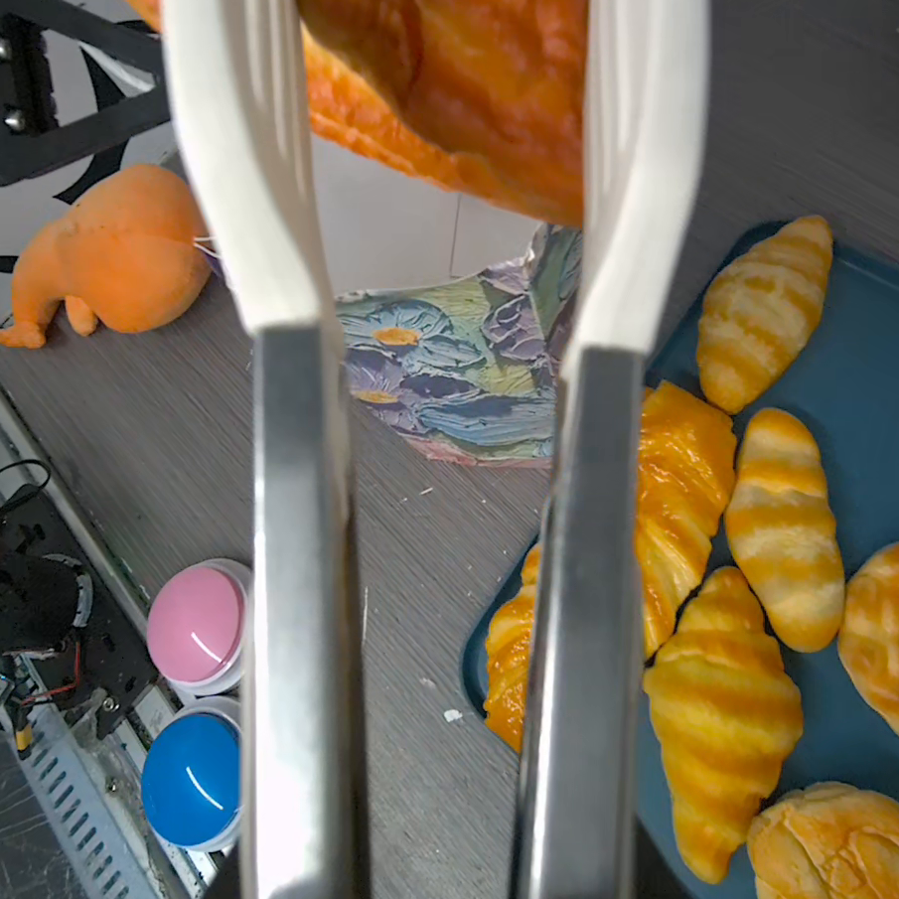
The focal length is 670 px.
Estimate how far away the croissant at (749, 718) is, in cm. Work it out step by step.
Real span ≈ 7.6 cm
Edge pixels: (658, 738), (800, 708)
Span in the image = sqrt((800 - 658)^2 + (738 - 708)^2) = 145 px
Distance = focal length * real span / span in the image = 670 * 7.6 / 145 = 35.1 cm
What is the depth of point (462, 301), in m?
0.25
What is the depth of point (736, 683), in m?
0.35
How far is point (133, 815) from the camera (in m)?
0.45
